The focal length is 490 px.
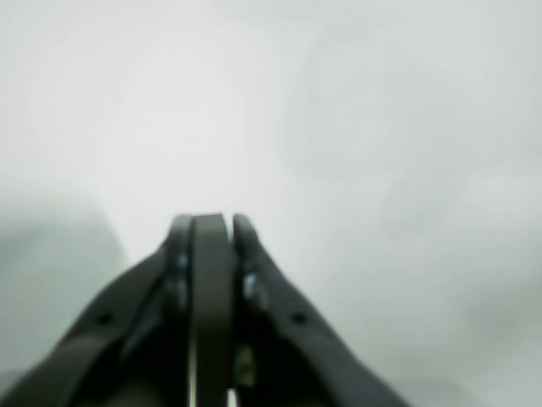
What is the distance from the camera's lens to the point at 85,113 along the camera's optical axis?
6.36 inches

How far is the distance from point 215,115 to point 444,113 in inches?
2.88

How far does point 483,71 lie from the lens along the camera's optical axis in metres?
0.168

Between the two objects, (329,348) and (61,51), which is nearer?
(329,348)

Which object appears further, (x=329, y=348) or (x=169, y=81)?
(x=169, y=81)

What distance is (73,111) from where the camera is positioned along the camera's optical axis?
161 mm

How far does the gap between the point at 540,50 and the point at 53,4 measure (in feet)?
0.521

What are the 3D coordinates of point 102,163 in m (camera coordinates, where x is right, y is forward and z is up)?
(-0.057, 0.160, 0.013)

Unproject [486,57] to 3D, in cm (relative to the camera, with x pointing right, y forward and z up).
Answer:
(6.7, 16.8, 4.5)

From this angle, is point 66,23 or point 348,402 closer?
point 348,402

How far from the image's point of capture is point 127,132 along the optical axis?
0.162m

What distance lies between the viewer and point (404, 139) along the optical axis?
0.543 ft

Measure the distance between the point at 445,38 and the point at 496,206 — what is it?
0.056 meters

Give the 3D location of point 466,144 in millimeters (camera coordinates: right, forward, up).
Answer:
(61, 166, 18)

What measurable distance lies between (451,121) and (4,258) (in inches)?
6.09

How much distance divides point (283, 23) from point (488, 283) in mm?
107

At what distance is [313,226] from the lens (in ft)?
0.532

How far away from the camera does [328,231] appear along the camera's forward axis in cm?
16.2

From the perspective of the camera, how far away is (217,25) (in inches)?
6.53

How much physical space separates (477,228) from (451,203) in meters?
0.011

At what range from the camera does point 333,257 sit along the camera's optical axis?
16.2 centimetres
